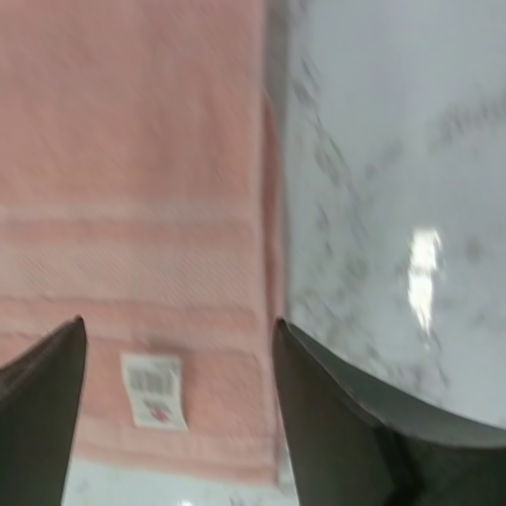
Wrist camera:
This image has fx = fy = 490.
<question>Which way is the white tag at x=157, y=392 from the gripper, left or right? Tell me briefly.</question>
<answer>Looks like left.</answer>
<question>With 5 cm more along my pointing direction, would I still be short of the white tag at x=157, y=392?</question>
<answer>No</answer>
